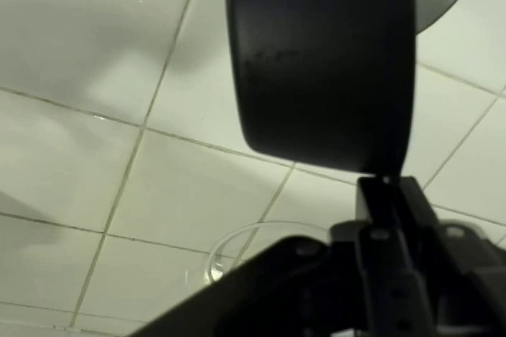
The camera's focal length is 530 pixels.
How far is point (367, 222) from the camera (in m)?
0.137
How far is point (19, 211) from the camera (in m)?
0.411
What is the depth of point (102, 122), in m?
0.365
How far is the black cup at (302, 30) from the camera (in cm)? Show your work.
Actual size ≈ 4.3 cm
Endpoints: (228, 30), (415, 30)
Size in the image = 415 − 228 = 187 px
Depth = focal length × actual size ÷ size in the image = 530 × 4.3 ÷ 187 = 12.2 cm
